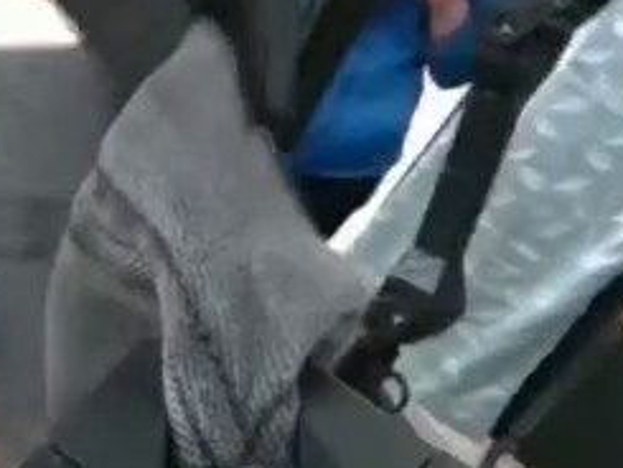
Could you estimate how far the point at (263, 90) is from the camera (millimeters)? 149 mm.
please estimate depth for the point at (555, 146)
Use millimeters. 2431 mm.
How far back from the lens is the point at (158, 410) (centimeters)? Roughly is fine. 8 cm.
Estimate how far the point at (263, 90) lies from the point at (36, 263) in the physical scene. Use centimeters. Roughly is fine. 5 cm.
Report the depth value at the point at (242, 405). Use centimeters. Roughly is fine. 9 cm.
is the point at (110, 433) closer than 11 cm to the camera Yes.
